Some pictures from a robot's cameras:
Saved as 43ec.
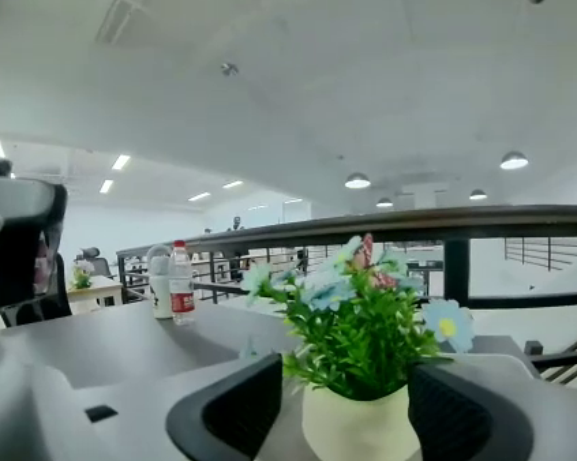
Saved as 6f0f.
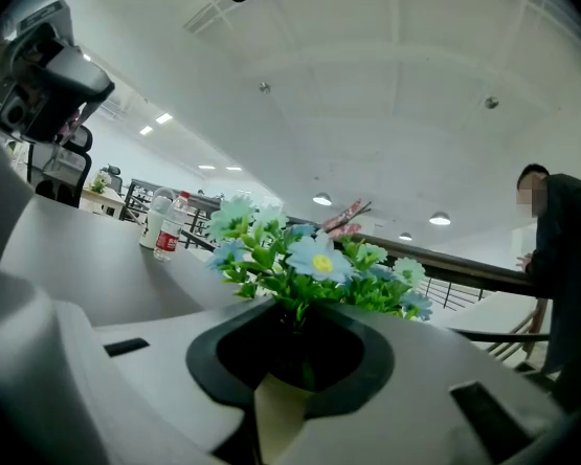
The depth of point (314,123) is 2.95 m.
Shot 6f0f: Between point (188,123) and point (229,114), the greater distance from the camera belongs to point (229,114).
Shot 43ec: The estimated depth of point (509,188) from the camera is 3.60 m.
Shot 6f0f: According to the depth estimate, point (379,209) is 5.42 m from the camera.
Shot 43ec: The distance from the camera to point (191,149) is 3.03 m.
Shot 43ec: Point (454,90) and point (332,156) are 3.10 m apart.
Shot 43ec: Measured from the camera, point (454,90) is 2.41 m away.
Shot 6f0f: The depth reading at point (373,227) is 5.42 m.
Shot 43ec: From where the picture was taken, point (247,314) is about 0.64 m away.
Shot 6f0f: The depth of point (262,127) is 3.17 m.
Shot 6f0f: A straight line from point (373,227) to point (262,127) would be 4.91 m long.
